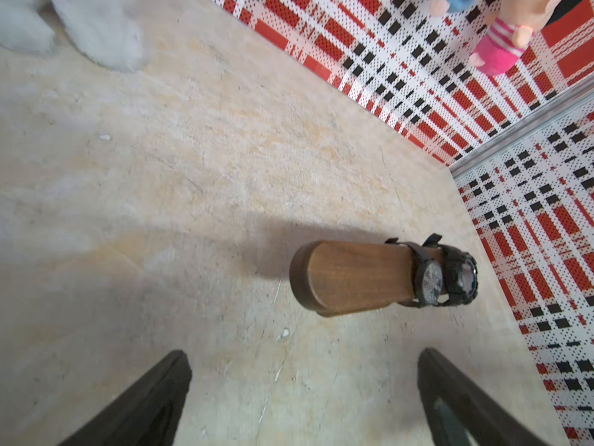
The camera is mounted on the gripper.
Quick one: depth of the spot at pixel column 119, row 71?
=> 246 mm
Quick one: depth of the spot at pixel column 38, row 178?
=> 175 mm
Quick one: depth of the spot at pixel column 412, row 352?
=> 317 mm
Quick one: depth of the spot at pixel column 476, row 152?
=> 755 mm
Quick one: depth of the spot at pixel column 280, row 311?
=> 237 mm
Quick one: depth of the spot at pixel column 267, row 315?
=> 227 mm
